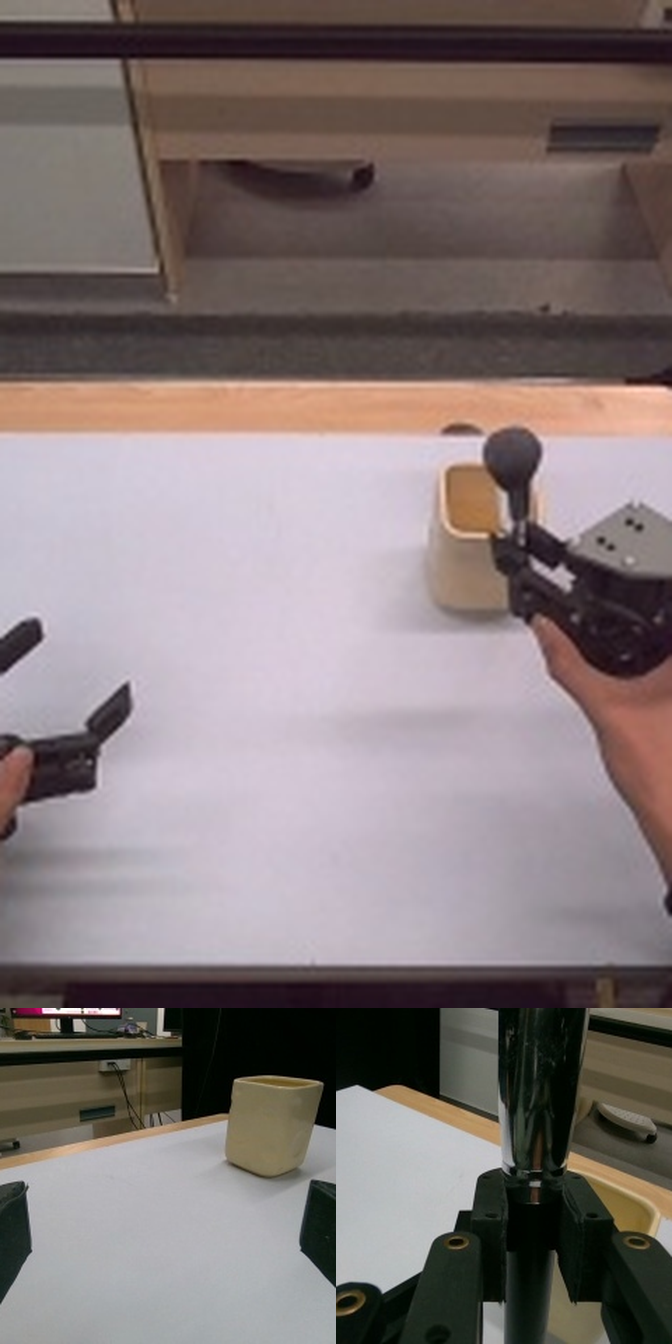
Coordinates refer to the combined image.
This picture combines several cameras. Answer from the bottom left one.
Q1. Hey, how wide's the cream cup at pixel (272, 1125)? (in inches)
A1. I'd say 3.7 inches.

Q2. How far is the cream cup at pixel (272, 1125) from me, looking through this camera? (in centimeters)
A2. 34.0 centimeters from the camera.

